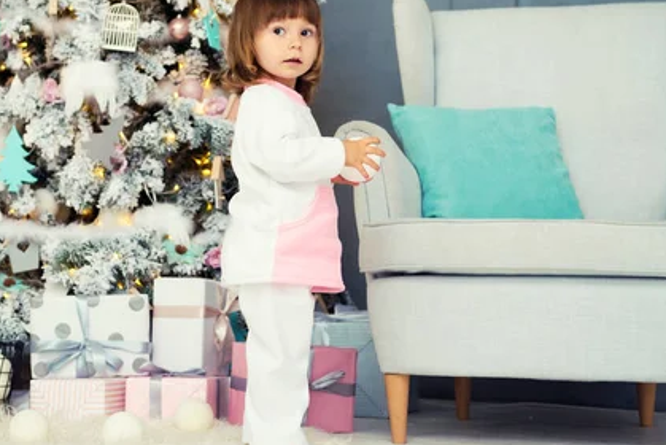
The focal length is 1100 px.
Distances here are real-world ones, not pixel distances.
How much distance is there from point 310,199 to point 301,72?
0.74ft

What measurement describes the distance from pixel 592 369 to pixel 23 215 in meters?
1.44

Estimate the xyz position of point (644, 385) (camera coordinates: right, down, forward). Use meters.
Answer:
(0.72, 0.37, 2.56)

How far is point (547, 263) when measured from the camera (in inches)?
78.8

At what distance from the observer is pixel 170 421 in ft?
7.29

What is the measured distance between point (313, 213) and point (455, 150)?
0.70m

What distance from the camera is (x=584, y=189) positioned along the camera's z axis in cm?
261

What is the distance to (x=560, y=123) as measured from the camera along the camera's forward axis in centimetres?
266

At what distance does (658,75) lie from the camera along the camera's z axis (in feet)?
8.69

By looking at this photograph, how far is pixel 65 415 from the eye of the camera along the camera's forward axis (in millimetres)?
2264

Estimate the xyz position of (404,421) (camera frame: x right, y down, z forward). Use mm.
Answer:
(136, 380, 2109)

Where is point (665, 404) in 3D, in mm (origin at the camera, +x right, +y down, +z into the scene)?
(855, 468, 2871)

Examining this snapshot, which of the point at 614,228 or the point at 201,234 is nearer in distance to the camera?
the point at 614,228

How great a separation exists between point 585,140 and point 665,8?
1.27 ft

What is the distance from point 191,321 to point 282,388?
22.9 inches

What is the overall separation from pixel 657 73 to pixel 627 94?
0.09m

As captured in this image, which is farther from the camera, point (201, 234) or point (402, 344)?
point (201, 234)

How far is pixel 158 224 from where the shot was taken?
264 cm

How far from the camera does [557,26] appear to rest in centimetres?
274

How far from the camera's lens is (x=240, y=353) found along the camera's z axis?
2280mm

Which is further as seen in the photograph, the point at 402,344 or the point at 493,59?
the point at 493,59
